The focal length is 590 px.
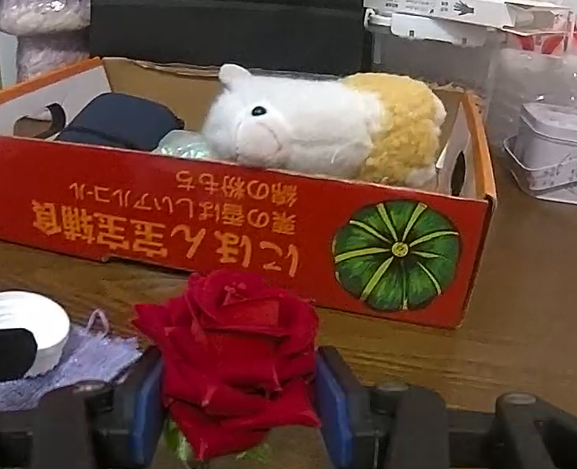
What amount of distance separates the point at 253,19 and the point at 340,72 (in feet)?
0.281

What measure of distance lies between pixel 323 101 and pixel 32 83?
10.27 inches

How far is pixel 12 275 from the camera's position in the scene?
29.9 cm

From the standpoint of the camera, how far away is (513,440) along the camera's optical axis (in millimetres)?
78

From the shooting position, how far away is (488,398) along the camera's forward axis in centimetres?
23.6

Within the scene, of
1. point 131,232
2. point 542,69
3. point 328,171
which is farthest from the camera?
point 542,69

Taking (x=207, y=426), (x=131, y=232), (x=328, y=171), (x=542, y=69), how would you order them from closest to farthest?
(x=207, y=426)
(x=328, y=171)
(x=131, y=232)
(x=542, y=69)

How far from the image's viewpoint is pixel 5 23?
506 millimetres

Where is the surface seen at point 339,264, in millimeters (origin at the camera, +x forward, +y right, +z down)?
(277, 24, 14)

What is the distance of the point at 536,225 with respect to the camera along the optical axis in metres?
0.397

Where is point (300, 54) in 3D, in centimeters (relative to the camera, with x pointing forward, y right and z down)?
(46.8, 1.1, -14.8)

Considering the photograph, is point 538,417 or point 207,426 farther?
point 207,426

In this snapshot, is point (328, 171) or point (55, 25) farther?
point (55, 25)

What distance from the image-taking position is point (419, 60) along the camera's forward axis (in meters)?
0.461

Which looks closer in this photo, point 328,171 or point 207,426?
point 207,426

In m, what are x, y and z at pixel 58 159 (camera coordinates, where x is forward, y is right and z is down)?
(0.288, -0.120, -0.039)

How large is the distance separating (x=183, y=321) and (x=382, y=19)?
1.245ft

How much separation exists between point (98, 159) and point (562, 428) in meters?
0.253

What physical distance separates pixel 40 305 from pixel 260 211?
109mm

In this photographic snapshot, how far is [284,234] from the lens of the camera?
0.908 feet

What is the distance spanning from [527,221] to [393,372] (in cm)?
21.3

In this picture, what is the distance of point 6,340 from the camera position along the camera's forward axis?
16.7cm

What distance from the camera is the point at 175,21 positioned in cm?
48.3
